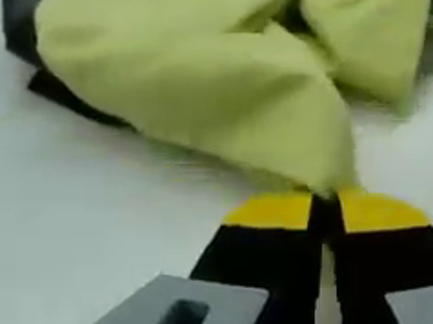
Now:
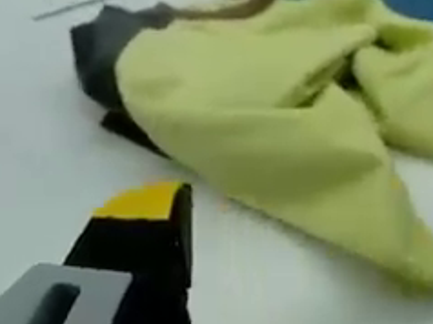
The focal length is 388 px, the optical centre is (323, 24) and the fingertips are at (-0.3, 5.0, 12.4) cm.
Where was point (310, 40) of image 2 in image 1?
out of view
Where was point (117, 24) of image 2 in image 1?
out of view
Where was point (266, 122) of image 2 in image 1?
[194, 67]
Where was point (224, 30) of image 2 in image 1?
out of view
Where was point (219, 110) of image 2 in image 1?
[144, 57]
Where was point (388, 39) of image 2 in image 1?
out of view
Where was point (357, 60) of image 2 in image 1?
out of view
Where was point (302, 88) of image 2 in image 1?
[239, 28]
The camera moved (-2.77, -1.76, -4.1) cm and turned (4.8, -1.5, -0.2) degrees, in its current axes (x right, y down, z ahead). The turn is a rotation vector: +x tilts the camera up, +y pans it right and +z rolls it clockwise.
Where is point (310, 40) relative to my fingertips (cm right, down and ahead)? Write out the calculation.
In image 1: out of view, so can't triangulate
Depth by eye ≈ 30.5 cm
Right of the camera = (x − centre x) × depth / focal length = (310 − 323) × 30.5 / 388 = -1.0 cm
Down from the camera = (y − centre y) × depth / focal length = (40 − 24) × 30.5 / 388 = 1.3 cm
Offset = (right, down, depth) − fingertips = (-1.0, 1.3, 30.5) − (-0.3, 5.0, 12.4) = (-0.7, -3.7, 18.1) cm
Between the fingers? no
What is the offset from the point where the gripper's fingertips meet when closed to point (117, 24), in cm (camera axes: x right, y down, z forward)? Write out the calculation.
In image 1: out of view, so can't triangulate
Depth by eye ≈ 26.7 cm
Right of the camera ≈ -15.8 cm
Down from the camera ≈ 0.0 cm
Offset = (right, down, depth) − fingertips = (-15.8, 0.0, 26.7) − (-0.3, 5.0, 12.4) = (-15.5, -5.0, 14.3) cm
Between the fingers? no
